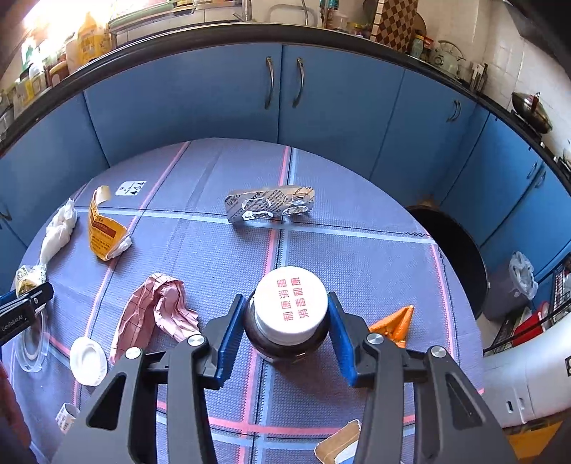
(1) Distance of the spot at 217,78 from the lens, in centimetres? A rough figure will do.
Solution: 30 centimetres
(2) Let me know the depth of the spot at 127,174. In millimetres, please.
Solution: 237 millimetres
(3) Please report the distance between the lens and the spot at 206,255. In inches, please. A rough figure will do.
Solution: 7 inches
